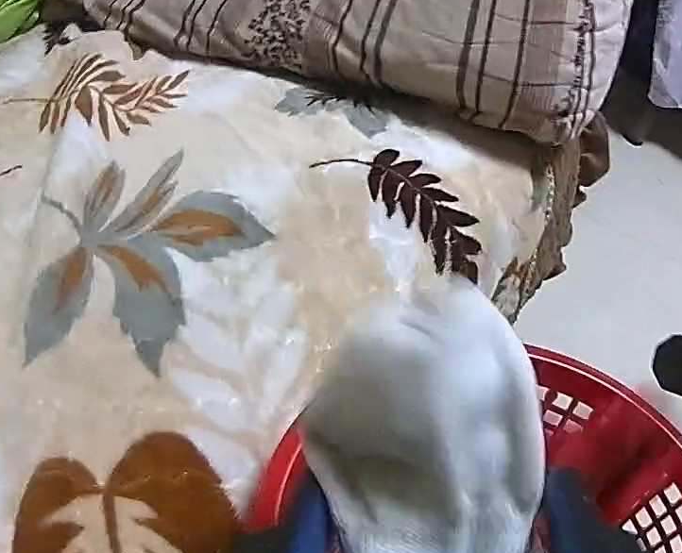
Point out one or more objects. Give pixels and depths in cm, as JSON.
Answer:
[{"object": "white glove", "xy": [436, 506], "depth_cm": 9.0}]

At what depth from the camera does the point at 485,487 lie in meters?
0.09

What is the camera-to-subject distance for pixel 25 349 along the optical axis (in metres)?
0.23

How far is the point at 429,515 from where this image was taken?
9.1cm

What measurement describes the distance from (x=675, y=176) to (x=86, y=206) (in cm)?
161.8

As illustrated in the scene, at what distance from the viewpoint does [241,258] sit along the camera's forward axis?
0.30m

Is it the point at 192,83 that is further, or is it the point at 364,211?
the point at 192,83

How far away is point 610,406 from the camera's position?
25.3 centimetres

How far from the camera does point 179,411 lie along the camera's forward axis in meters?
0.23

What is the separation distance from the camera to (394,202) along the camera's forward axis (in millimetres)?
361

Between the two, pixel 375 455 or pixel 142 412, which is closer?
pixel 375 455

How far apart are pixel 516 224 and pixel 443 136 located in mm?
88

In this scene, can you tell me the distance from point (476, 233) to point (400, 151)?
3.22 inches

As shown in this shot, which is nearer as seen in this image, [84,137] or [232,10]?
[84,137]

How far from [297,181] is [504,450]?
28.9 centimetres

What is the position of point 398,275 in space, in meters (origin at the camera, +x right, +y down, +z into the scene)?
(0.031, -0.001, 0.320)

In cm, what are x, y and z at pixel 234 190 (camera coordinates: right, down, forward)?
(-6.5, -5.2, 34.7)

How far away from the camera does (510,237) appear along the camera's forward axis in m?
0.41
